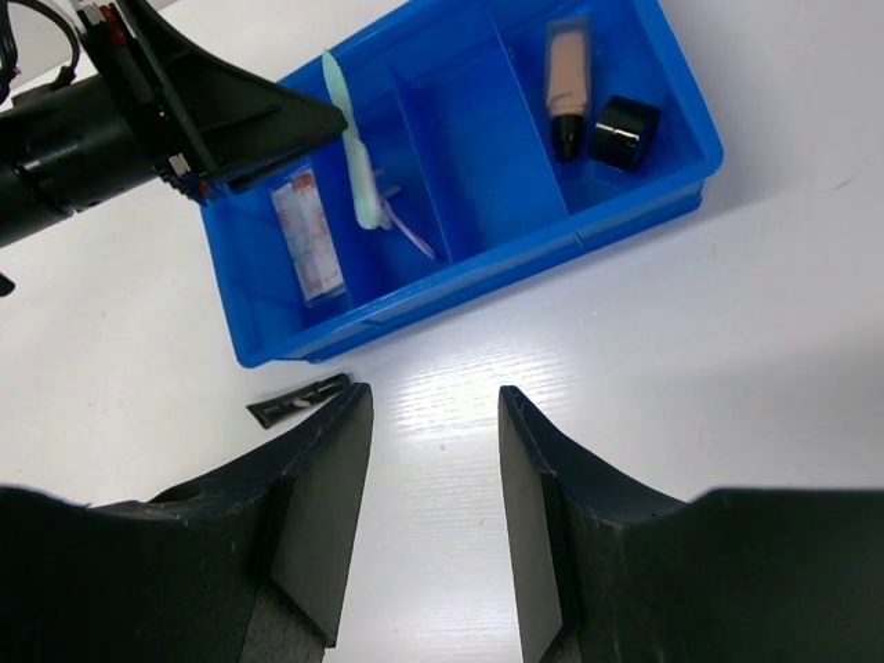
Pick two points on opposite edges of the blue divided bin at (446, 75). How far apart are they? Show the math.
Actual size ≈ 34.7 cm
Opposite edges: (210, 244), (680, 53)
Size in pixels = √((680 − 210)² + (244 − 53)²) = 507 px
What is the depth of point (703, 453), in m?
0.361
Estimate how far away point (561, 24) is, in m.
0.385
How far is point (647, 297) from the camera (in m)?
0.381
